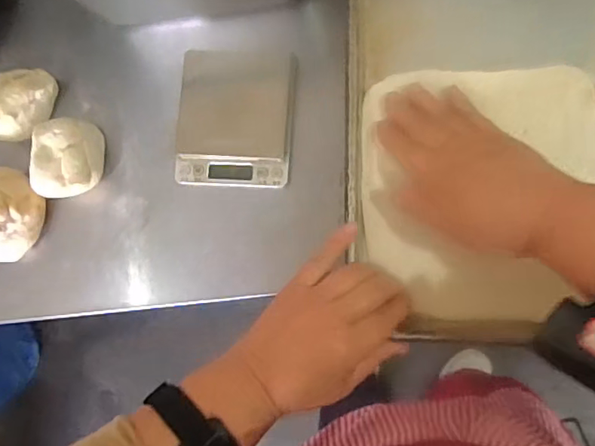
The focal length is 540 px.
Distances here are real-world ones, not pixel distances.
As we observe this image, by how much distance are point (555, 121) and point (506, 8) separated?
0.344 ft

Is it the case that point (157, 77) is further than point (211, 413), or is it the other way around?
point (157, 77)

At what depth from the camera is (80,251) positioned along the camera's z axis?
0.524m

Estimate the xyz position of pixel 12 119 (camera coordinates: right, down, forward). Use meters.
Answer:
(-0.262, -0.096, 0.494)

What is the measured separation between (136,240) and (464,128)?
1.031 ft

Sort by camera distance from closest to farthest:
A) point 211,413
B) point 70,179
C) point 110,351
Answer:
point 211,413 < point 70,179 < point 110,351

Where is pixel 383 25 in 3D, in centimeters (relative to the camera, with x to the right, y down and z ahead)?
(7.1, -16.4, 43.9)

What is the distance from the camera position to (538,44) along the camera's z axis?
0.424 metres

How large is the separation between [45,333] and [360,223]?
119.1cm

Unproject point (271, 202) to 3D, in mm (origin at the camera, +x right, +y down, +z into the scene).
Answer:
(-23, -19, 489)

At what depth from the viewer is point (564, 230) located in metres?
0.307

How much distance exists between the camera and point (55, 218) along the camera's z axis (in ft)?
1.727

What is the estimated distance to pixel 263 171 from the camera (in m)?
0.479

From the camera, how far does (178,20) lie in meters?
0.527

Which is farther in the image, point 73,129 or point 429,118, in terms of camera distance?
point 73,129

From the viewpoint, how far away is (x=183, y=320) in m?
1.318

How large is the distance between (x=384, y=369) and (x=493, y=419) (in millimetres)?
864

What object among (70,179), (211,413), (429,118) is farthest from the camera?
(70,179)

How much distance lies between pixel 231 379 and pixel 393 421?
0.145 m

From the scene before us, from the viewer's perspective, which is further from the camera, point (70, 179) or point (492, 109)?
point (70, 179)

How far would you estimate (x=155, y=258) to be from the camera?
508 mm

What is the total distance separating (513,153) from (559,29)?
151mm

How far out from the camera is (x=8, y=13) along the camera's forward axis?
0.551 metres
